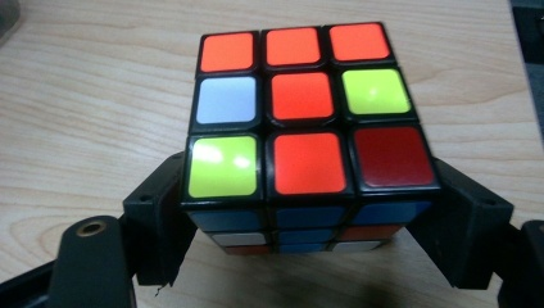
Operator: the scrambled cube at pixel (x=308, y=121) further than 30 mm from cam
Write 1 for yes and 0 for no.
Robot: 1
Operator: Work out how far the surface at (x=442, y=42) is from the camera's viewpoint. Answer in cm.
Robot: Roughly 15.7 cm
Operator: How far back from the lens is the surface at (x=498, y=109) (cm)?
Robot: Roughly 13.3 cm
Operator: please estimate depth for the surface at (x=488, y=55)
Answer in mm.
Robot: Roughly 151 mm
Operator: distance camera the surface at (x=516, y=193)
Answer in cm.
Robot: Roughly 11.3 cm
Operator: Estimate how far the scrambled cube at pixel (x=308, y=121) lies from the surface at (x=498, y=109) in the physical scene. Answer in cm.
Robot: Roughly 12.7 cm
